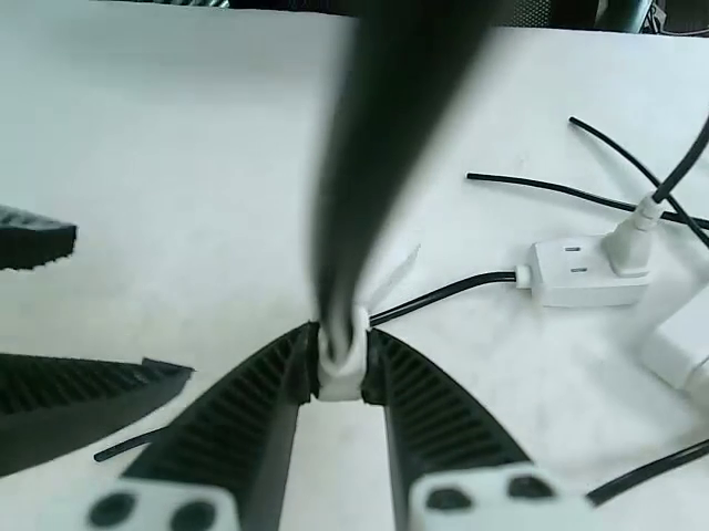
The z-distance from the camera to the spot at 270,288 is 28.2 cm.
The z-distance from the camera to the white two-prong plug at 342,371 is 12.5 cm.
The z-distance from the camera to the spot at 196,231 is 32.0 cm.
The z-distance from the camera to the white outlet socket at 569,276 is 23.5 cm.
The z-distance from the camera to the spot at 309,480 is 22.0 cm.
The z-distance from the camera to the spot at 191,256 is 31.0 cm.
